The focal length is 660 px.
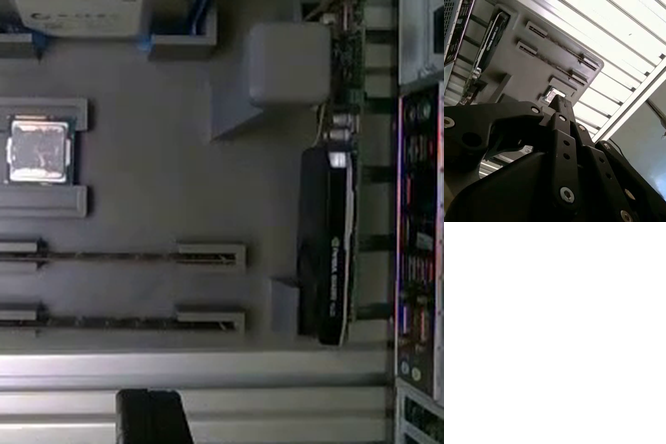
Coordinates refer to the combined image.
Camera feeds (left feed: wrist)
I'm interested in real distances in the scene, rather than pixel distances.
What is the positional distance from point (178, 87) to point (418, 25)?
0.451ft

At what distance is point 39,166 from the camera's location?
34.4 centimetres

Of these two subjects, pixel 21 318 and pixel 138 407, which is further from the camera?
pixel 21 318

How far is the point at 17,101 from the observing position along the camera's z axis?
343mm

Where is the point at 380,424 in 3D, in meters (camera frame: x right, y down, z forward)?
(0.089, 0.116, 0.402)

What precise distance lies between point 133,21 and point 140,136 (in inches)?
2.61

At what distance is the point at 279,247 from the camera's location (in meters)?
0.381

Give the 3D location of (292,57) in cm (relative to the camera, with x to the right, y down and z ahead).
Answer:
(2.4, -5.8, 23.9)

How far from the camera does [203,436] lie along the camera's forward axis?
0.383m

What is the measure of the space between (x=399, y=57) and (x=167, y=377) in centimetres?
22.2

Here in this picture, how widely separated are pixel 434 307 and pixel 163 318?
0.451 feet

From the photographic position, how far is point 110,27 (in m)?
0.335

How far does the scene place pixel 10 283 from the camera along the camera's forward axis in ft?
1.155

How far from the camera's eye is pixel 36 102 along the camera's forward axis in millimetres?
345

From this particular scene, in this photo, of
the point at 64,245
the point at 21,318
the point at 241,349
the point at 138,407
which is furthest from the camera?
the point at 241,349

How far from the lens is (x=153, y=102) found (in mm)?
366

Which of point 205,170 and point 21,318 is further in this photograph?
point 205,170
